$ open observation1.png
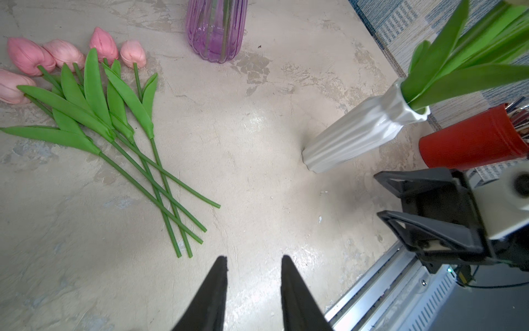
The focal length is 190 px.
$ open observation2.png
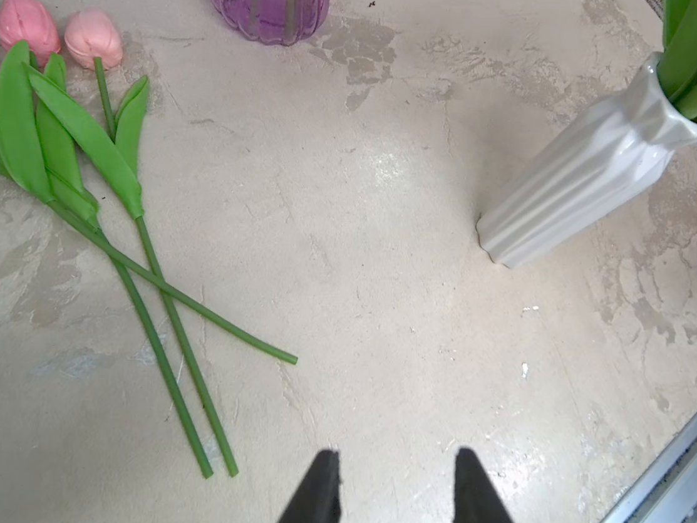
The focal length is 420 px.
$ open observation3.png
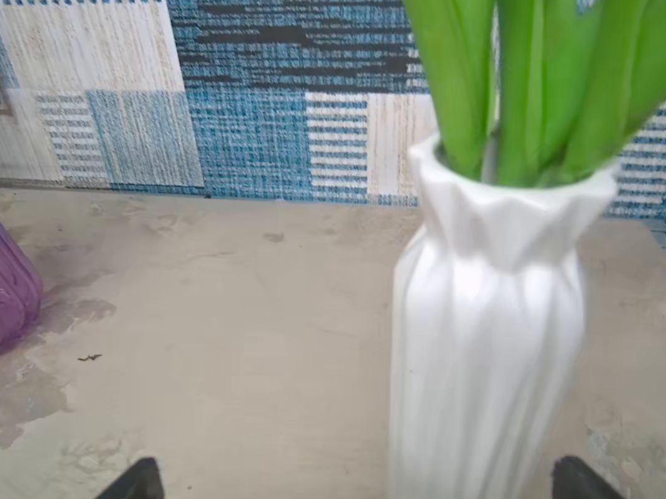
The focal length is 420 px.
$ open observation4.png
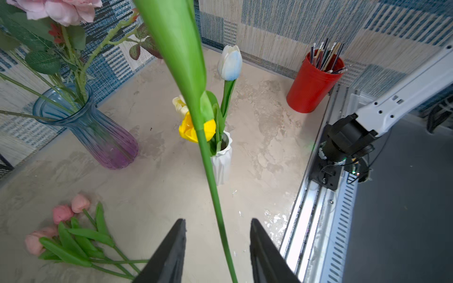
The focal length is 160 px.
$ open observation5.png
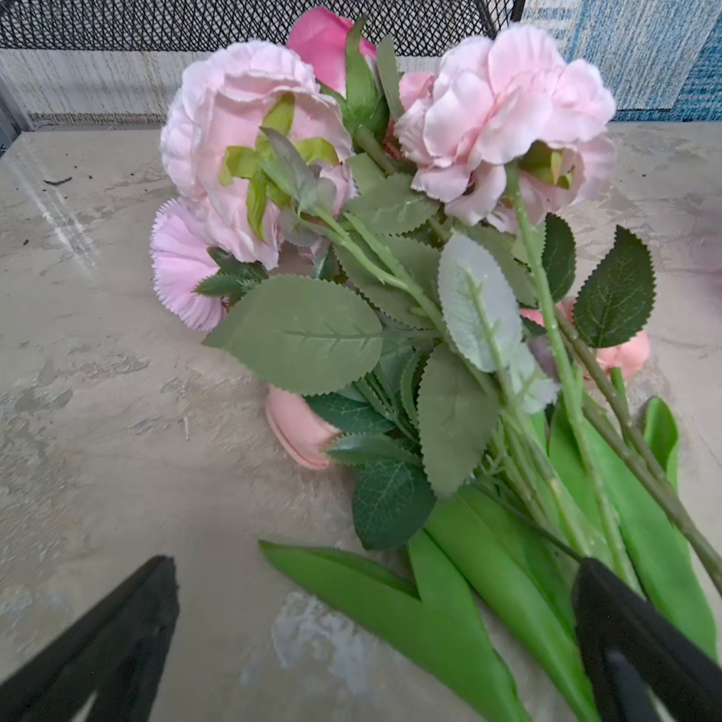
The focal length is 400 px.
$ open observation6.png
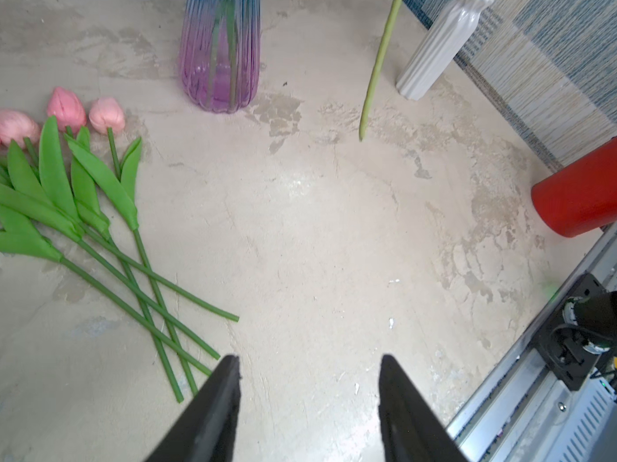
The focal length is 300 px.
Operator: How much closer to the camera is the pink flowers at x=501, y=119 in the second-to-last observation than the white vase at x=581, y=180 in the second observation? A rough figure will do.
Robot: 13 cm
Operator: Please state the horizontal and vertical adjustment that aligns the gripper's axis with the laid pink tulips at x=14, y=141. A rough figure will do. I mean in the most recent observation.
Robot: left by 29 cm, then up by 1 cm
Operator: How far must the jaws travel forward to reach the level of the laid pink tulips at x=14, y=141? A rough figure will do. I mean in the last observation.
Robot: 22 cm
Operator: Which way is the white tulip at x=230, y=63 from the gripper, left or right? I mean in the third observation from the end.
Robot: right
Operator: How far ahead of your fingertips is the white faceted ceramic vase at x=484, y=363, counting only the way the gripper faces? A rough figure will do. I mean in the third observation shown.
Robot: 2 cm
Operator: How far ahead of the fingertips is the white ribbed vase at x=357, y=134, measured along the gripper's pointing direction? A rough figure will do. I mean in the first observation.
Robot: 17 cm
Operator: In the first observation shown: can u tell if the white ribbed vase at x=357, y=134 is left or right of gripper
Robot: right
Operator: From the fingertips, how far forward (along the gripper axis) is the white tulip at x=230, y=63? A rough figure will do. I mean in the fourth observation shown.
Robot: 17 cm
